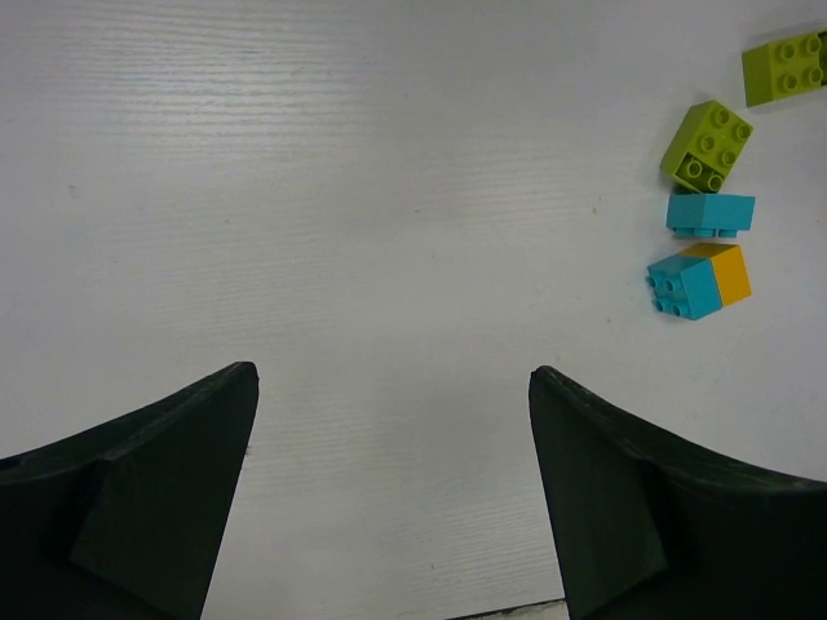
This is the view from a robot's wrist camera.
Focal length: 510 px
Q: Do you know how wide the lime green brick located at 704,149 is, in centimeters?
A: 3.6
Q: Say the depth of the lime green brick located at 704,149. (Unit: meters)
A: 0.280
